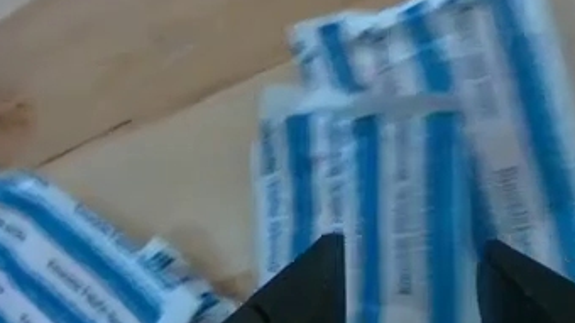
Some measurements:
depth of the white-blue sachets at 423,178	0.111 metres
depth of pixel 100,308	0.152 metres
depth of pixel 313,207	0.124 metres
